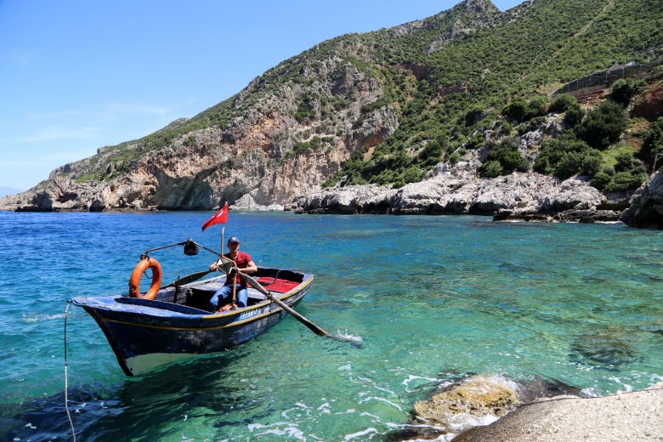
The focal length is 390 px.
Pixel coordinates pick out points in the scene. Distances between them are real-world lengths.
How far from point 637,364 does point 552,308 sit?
11.5 feet

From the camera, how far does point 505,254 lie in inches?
724

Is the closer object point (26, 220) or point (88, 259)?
point (88, 259)

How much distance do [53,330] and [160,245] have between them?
16213 mm

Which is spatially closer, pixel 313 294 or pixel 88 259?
pixel 313 294

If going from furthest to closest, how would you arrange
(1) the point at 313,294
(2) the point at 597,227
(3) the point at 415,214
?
1. (3) the point at 415,214
2. (2) the point at 597,227
3. (1) the point at 313,294

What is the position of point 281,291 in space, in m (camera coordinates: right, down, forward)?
(-1.39, 1.99, 10.79)

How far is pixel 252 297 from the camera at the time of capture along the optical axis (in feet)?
31.8

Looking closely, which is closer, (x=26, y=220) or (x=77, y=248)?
(x=77, y=248)

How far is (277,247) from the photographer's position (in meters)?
23.3

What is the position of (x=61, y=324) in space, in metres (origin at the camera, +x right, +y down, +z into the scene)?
(-6.61, 2.53, 9.44)

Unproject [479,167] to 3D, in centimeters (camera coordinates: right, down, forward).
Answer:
(1778, -647, 4619)

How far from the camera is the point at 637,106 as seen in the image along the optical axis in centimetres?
4019

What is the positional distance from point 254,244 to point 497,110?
48168mm

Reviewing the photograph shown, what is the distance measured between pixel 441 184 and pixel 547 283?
34869 millimetres

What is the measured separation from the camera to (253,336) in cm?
846

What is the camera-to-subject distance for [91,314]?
6.06 metres

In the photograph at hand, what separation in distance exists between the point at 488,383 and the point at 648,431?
240 cm

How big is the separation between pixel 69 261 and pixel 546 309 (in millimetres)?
20256

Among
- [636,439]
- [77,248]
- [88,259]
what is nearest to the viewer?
[636,439]

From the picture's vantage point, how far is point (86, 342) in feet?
27.7

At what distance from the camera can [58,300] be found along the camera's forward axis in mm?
11672

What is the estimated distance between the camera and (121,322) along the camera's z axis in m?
6.16
